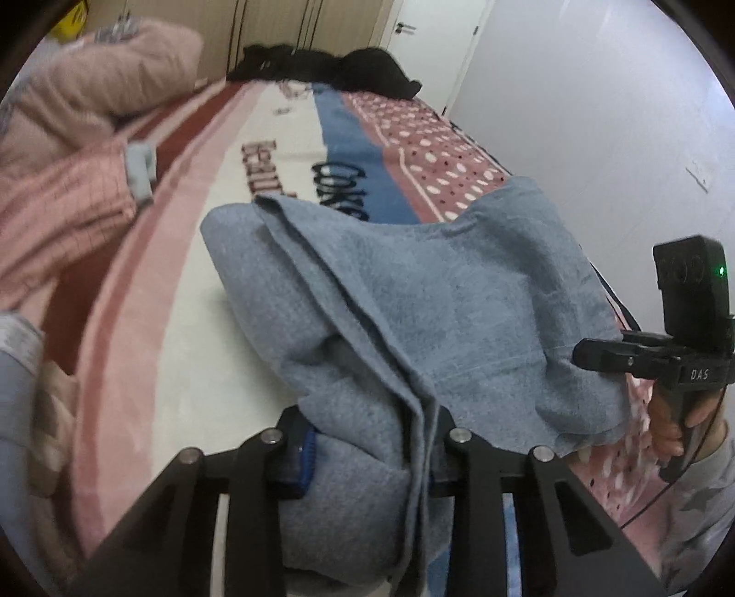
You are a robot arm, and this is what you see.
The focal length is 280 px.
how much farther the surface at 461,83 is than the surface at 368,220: 170.4 centimetres
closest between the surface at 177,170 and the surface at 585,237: the surface at 177,170
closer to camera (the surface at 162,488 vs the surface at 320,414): the surface at 162,488
